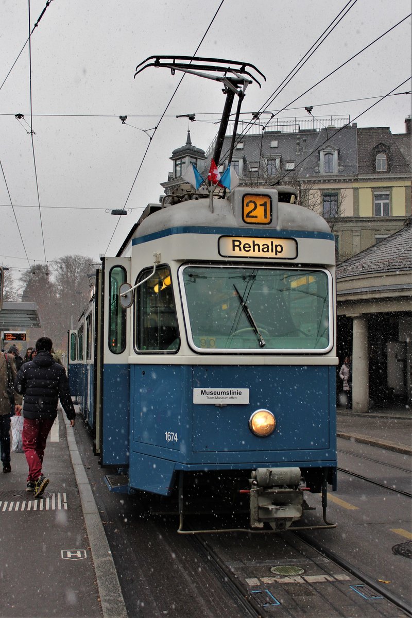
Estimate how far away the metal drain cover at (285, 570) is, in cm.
537.9
